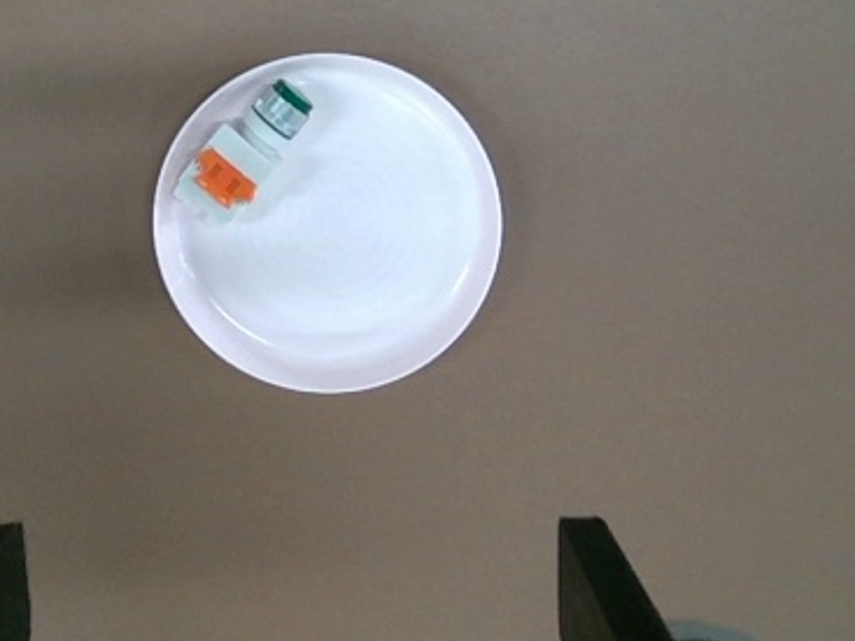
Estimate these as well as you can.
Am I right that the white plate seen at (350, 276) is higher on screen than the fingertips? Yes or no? yes
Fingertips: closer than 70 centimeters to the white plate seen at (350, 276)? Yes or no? yes
